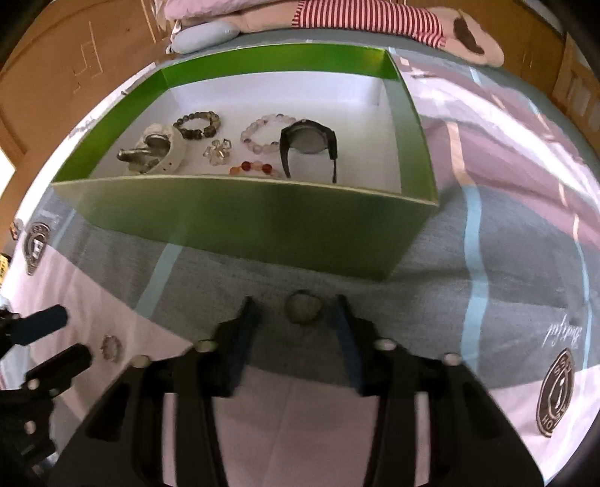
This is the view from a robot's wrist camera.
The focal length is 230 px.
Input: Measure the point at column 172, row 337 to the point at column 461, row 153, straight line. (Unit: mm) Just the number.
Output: 285
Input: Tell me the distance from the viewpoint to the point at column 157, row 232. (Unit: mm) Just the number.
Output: 136
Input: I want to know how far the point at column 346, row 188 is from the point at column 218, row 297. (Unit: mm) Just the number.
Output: 100
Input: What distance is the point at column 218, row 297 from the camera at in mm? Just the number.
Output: 130
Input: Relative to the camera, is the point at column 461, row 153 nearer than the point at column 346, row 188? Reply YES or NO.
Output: NO
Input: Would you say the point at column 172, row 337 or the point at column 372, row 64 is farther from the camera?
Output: point at column 372, row 64
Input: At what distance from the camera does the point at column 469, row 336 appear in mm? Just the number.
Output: 101
